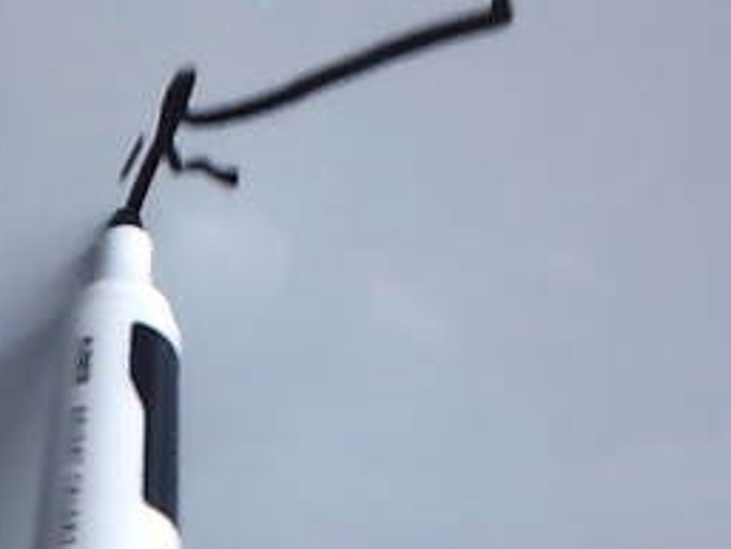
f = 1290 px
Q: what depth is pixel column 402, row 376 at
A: 17.5 cm.
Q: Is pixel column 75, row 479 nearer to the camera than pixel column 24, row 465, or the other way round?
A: Pixel column 75, row 479.
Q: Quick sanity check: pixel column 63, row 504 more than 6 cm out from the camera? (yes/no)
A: Yes.
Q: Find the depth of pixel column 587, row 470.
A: 17.3 cm.
